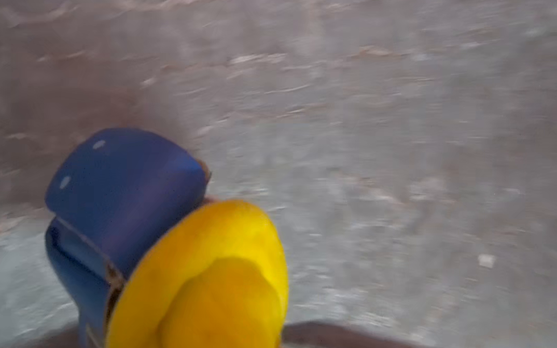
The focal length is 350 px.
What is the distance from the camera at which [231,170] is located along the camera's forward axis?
0.617ft

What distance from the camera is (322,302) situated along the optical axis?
0.207 m

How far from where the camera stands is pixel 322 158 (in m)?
0.215

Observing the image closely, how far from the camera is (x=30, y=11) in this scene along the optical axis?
0.146 metres

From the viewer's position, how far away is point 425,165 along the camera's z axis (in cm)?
24.8

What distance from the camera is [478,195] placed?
26.5cm

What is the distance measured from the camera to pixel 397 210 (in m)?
0.235

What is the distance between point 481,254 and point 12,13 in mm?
301

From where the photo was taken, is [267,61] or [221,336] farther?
[267,61]

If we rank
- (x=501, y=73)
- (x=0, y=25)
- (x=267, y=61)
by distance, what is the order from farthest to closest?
(x=501, y=73) → (x=267, y=61) → (x=0, y=25)

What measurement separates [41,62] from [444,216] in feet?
0.814

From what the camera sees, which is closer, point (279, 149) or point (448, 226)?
point (279, 149)

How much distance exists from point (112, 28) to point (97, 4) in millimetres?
14

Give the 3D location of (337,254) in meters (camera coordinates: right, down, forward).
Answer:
(0.030, 0.042, 0.214)

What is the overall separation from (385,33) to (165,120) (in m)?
0.153

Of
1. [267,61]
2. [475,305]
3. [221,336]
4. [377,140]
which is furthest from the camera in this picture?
[475,305]

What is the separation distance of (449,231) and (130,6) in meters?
0.227

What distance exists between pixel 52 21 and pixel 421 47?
0.225 meters

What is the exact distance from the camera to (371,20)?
9.44 inches

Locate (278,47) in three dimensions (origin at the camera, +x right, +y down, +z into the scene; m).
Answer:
(-0.002, -0.069, 0.208)

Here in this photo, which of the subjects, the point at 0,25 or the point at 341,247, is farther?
the point at 341,247

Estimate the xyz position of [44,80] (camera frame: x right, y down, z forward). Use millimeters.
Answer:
(-113, -43, 147)

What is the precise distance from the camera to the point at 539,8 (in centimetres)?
30.9
